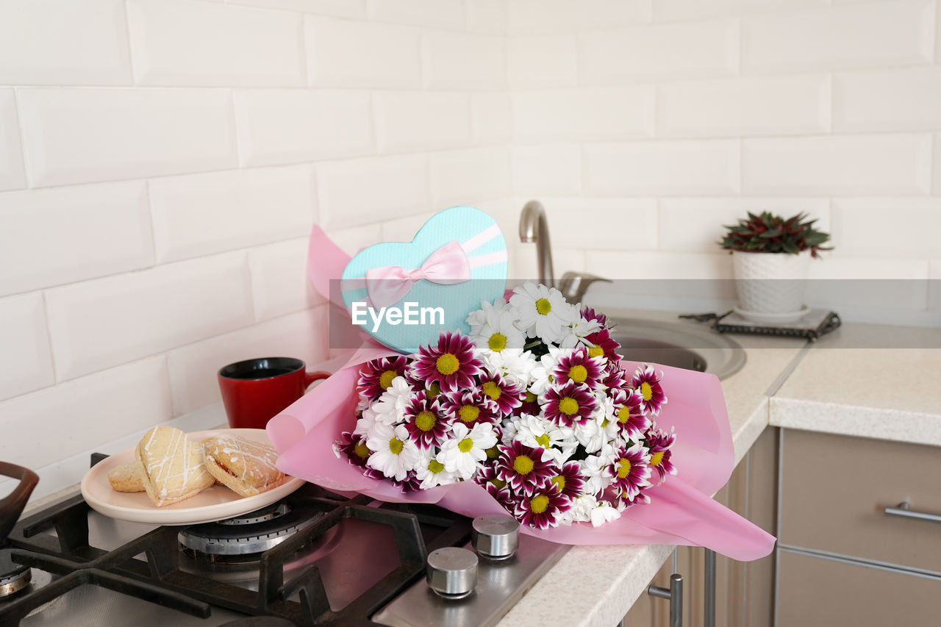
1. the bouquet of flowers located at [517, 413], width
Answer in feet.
1.0 feet
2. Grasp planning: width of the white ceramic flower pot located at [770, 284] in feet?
0.4 feet
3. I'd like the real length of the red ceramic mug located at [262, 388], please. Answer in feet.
0.4 feet
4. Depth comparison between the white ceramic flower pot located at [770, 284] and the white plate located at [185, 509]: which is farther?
the white ceramic flower pot
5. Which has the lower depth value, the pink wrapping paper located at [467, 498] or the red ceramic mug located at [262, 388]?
the pink wrapping paper
